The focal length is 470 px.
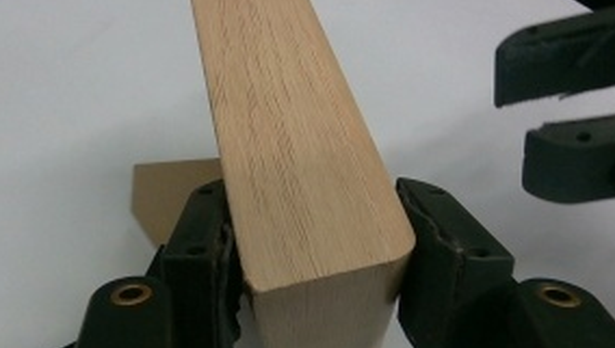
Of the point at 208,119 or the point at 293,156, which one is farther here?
the point at 208,119

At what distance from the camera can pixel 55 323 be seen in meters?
0.17

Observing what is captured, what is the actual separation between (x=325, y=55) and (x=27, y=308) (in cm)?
15.4

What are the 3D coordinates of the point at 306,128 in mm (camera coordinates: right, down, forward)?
(0, -8, 82)

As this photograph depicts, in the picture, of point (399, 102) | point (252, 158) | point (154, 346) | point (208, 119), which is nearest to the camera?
point (154, 346)

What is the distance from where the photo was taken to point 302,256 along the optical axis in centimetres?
6.8

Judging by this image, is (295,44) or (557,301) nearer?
(557,301)

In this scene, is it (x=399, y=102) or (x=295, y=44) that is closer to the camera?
(x=295, y=44)

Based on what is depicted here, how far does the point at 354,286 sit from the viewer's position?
0.07 metres

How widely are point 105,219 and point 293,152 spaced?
0.502 feet

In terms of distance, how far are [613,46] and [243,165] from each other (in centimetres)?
12.2

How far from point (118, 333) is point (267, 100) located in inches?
1.86

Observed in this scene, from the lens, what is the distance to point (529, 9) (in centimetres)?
41.8

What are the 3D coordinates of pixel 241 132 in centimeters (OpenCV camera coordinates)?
(-1.2, -0.7, 8.1)

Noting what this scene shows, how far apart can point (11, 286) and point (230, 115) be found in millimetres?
147

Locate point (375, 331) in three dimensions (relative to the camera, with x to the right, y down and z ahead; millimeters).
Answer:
(14, 32, 95)

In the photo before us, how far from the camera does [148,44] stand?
0.28 m

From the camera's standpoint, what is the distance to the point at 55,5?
29.1cm

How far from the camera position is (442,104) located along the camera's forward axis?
30.8cm

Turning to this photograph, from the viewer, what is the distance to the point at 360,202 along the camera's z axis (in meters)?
0.07

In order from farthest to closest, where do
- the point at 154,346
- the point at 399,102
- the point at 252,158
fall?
the point at 399,102 → the point at 252,158 → the point at 154,346

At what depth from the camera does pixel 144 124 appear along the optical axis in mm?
243

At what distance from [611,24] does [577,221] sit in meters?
0.16
